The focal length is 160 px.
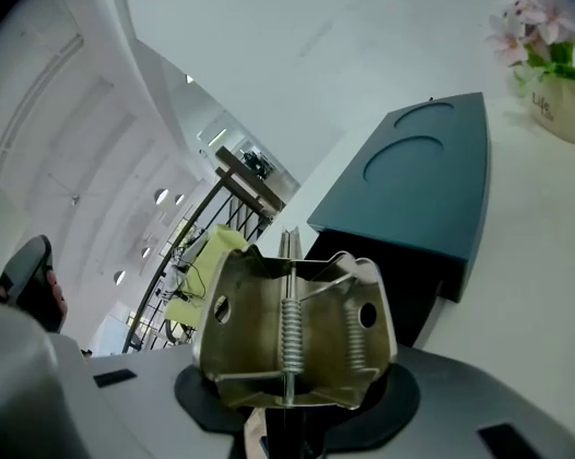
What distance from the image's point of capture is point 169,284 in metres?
1.311

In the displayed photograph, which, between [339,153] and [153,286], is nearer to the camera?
[339,153]

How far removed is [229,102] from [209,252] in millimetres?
1204

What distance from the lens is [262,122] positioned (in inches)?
31.40

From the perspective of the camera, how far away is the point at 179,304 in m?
1.356

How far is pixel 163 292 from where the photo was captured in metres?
1.327

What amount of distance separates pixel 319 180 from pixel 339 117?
25.7 cm

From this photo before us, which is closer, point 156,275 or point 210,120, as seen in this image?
point 156,275

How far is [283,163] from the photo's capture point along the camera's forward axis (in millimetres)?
1044

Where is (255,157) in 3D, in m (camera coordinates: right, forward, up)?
(-1.167, 5.748, 2.583)

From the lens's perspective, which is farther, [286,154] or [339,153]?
[286,154]

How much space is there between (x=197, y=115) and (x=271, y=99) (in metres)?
4.130

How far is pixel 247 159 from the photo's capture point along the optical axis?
568.0 cm

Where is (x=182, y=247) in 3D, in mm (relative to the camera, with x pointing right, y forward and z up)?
(-1031, 1466, -157)

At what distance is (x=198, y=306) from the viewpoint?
1.403 m

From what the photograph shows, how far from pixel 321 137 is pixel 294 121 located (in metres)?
0.139

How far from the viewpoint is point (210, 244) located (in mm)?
1465

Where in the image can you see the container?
[427,177]
